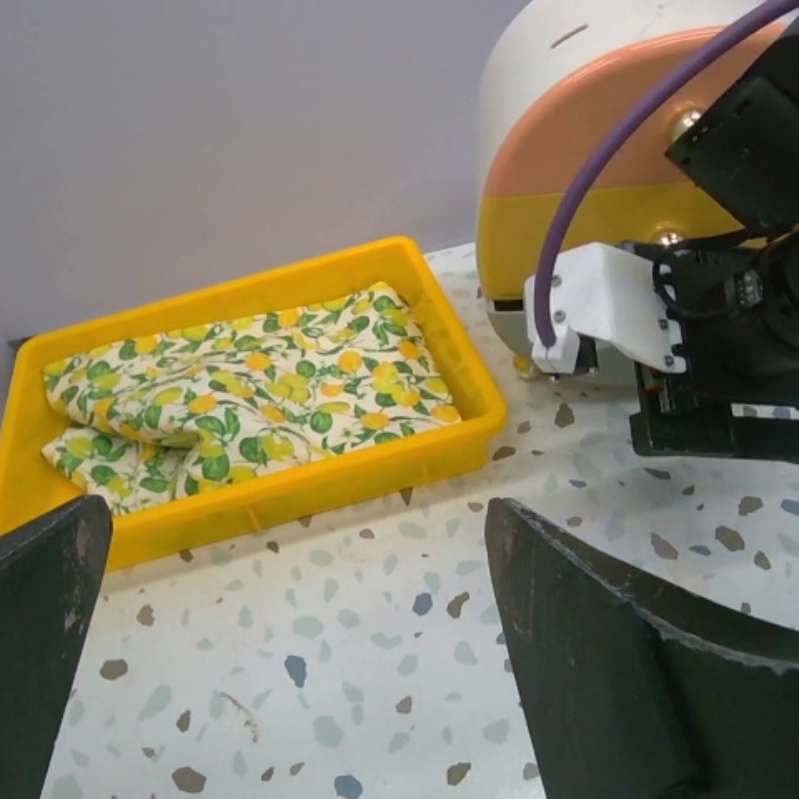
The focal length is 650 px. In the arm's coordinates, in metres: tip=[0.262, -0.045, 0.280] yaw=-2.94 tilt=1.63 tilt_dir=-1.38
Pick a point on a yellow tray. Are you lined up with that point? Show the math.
Yellow tray: pixel (27, 486)
Where the gripper would land, going straight down: below the image
Error right in the image ≈ -0.277 m
Error up in the image ≈ 0.226 m
Image right, in the arm's axes = (cos(yaw), sin(yaw)) = (cos(-2.94), sin(-2.94)) = (-0.980, -0.200)
Image up, in the arm's axes = (-sin(yaw), cos(yaw)) = (0.200, -0.980)
Move = error right × image right + error up × image up = -0.277 × (-0.980, -0.200) + 0.226 × (0.200, -0.980) = (0.317, -0.166) m
New position = tip + move = (0.262, -0.045) + (0.317, -0.166) = (0.579, -0.211) m
Distance to move = √(0.317² + (-0.166)²) = 0.358 m
Lined up (within 0.02 m)? 0.358 ≥ 0.02, so no
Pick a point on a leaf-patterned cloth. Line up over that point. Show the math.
Leaf-patterned cloth: pixel (185, 411)
Where the gripper would land, going straight down: below the image
Error right in the image ≈ -0.136 m
Error up in the image ≈ 0.245 m
Image right, in the arm's axes = (cos(yaw), sin(yaw)) = (cos(-2.94), sin(-2.94)) = (-0.980, -0.200)
Image up, in the arm's axes = (-sin(yaw), cos(yaw)) = (0.200, -0.980)
Move = error right × image right + error up × image up = -0.136 × (-0.980, -0.200) + 0.245 × (0.200, -0.980) = (0.182, -0.213) m
New position = tip + move = (0.262, -0.045) + (0.182, -0.213) = (0.444, -0.258) m
Distance to move = √(0.182² + (-0.213)²) = 0.280 m
Lined up before moving (within 0.02 m)? 0.280 ≥ 0.02, so no
